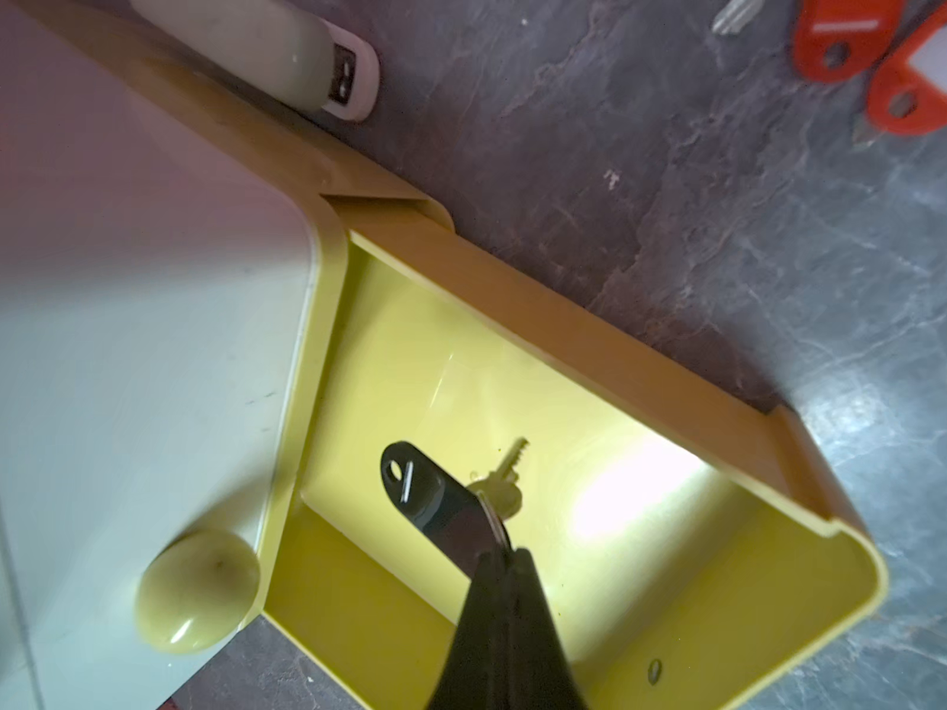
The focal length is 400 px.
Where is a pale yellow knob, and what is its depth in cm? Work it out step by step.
Position in the image: (197, 596)
Edge pixels: (166, 547), (226, 636)
Span in the image = √((226 − 166)² + (636 − 547)²) = 107 px
True span ≈ 2.8 cm
Distance = focal length × true span / span in the image = 400 × 2.8 / 107 = 10.5 cm
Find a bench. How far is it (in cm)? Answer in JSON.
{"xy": [742, 184], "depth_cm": 12.6}
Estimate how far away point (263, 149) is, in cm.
12.4
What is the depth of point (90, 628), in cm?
10.2
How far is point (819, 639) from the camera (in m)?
0.094
